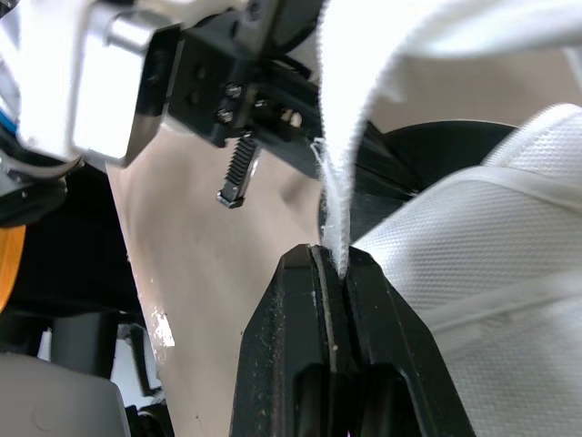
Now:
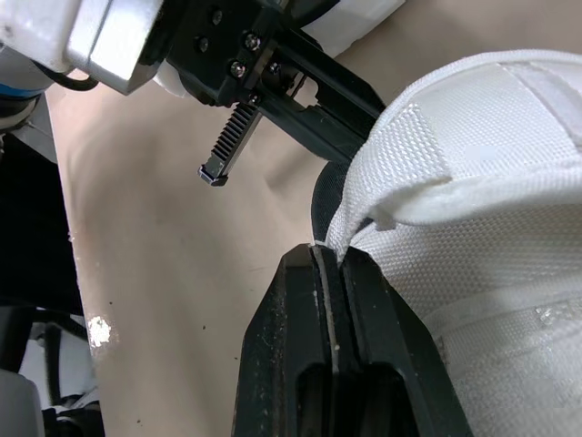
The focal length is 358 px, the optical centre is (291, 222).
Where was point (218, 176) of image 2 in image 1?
[235, 199]
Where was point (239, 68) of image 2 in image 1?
[225, 114]
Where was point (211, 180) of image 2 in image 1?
[229, 204]
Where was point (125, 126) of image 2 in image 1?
[161, 153]
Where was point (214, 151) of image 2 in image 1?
[227, 178]
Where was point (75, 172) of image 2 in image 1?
[126, 200]
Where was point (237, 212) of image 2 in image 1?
[260, 227]
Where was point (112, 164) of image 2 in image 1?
[154, 189]
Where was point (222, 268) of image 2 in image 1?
[252, 279]
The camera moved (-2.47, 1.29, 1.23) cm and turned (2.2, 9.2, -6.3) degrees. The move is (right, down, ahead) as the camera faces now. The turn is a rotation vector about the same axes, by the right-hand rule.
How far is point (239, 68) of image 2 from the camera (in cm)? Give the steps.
Same point in image 1: (225, 114)
Lens distortion: small
Corrected for the turn = (225, 114) rotated by (-2.2, -9.2, 6.3) degrees = (177, 115)
Shift in x = 177 - 239 = -62 px
Pixels from centre = 177 - 291 = -114 px
Depth = (focal length * move right - pixels from centre * move ahead) / shift = (358 * (-2.47) - (-114) * 1.23) / (-62) = (-884.26 - (-140.22)) / (-62) = -744.04 / (-62) = 12.0 cm
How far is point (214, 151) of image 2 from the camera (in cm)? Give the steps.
Same point in image 1: (227, 178)
Lens distortion: small
Corrected for the turn = (227, 178) rotated by (-2.2, -9.2, 6.3) degrees = (171, 180)
Shift in x = 171 - 214 = -43 px
Pixels from centre = 171 - 291 = -120 px
Depth = (focal length * move right - pixels from centre * move ahead) / shift = (358 * (-2.47) - (-120) * 1.23) / (-43) = (-884.26 - (-147.6)) / (-43) = -736.66 / (-43) = 17.1 cm
